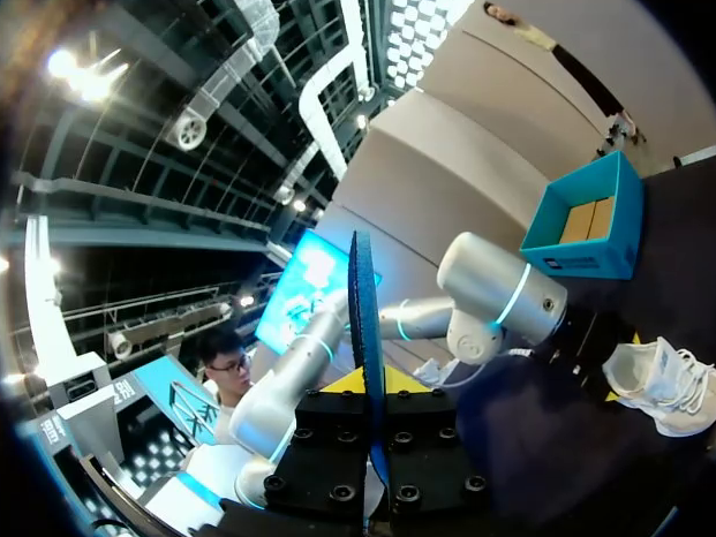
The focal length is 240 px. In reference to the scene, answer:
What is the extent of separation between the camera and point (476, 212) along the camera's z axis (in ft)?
5.30

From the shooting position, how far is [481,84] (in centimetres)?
147.6

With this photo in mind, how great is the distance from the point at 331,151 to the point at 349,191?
262.79 inches

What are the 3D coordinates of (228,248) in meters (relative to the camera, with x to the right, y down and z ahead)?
(-4.390, -0.711, 7.411)

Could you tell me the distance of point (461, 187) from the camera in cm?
156.7

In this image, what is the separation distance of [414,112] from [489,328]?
6.325ft

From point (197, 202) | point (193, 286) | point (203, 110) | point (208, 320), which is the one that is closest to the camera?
point (203, 110)

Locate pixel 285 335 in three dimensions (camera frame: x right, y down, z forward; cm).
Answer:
(-59.6, 54.0, 186.1)

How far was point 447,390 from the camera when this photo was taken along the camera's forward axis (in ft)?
2.67

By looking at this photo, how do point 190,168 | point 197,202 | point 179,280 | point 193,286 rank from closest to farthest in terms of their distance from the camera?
point 190,168, point 197,202, point 179,280, point 193,286

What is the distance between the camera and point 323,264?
1739 millimetres

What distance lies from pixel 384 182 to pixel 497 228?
93.5 cm

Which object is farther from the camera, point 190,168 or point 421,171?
point 190,168

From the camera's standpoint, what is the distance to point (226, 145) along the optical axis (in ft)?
19.05

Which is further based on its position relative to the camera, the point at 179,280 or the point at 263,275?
the point at 263,275

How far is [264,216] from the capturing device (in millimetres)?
8952

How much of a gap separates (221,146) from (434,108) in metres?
6.49

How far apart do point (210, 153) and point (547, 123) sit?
291.92 inches

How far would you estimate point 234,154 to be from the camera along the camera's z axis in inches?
246.21

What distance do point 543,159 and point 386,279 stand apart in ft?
6.16

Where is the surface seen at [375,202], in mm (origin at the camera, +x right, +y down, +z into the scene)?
(131, -523, 1864)

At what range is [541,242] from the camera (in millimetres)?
628

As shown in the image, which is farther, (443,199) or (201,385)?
(201,385)
